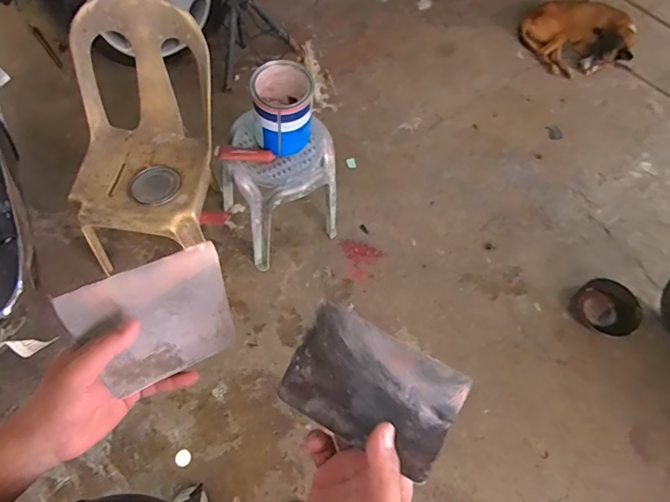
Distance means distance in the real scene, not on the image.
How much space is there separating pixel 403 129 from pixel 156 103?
44.26 inches

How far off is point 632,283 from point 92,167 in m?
1.90

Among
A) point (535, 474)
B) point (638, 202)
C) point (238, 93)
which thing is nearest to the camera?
point (535, 474)

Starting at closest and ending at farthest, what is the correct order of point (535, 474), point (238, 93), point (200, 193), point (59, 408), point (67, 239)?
point (59, 408), point (200, 193), point (535, 474), point (67, 239), point (238, 93)

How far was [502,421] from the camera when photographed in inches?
58.63

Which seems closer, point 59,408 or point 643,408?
point 59,408

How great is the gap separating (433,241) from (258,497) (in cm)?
106.6

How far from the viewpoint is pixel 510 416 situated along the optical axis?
4.926ft

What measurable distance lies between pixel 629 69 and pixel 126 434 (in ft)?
8.61

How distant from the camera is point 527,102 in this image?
2.18m

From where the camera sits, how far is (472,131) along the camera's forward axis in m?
2.13

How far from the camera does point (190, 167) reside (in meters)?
1.42

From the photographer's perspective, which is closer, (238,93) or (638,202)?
(638,202)

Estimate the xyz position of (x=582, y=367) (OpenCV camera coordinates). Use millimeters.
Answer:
(814, 390, 1629)

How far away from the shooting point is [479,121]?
7.010 feet

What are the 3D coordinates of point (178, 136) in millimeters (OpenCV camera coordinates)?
(-500, -362, 1422)

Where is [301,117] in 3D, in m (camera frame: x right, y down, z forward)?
(-0.094, -0.355, 1.228)

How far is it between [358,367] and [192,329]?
0.492ft

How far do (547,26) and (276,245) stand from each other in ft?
5.59

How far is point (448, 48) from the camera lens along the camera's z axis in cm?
232.8

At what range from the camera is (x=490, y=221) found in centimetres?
184.5

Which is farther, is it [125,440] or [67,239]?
[67,239]

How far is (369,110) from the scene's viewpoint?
1.97 m
